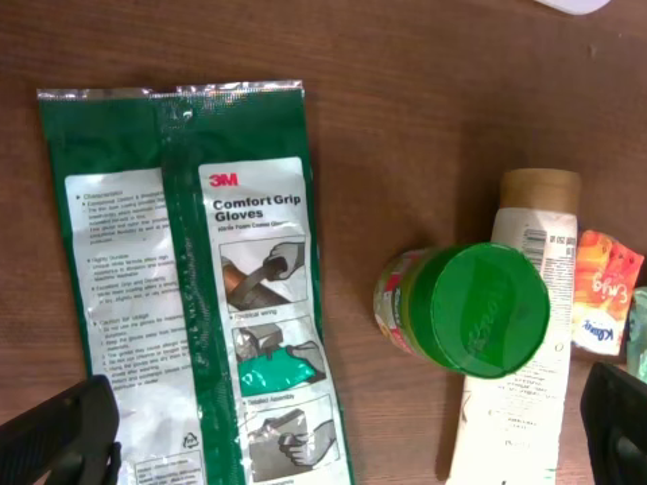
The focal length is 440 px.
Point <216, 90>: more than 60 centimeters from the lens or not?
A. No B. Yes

A.

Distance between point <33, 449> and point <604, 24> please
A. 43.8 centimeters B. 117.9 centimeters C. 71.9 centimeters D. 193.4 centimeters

A.

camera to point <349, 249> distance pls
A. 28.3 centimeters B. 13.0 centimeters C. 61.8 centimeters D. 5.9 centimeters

A.

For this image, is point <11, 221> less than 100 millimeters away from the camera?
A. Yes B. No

B.

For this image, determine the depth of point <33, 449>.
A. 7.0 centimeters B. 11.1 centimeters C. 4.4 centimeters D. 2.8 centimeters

A.

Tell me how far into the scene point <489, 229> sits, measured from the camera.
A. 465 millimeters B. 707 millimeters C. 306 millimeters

C.

